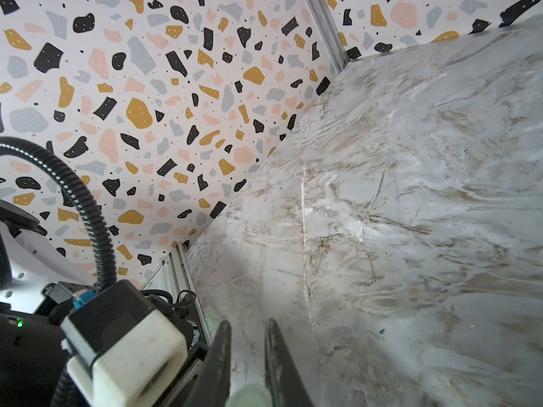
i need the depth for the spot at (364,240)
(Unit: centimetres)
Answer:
34.5
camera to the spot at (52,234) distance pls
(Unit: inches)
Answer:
20.0
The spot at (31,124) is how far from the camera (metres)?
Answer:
0.434
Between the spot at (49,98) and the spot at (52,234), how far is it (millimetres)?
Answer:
298
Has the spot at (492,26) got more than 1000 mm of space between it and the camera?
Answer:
No.
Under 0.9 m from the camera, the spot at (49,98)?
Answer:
Yes.
